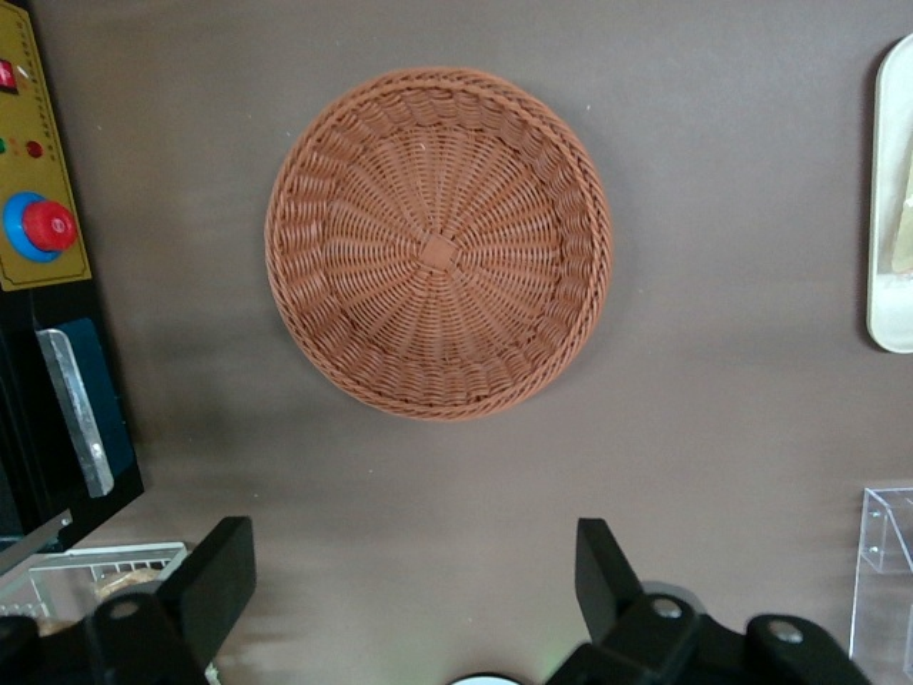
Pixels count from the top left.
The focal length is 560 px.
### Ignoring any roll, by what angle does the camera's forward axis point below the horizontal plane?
about 74°

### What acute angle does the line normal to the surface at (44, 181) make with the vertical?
about 87°

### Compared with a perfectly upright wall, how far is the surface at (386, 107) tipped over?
about 34°

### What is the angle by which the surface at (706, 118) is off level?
about 0°

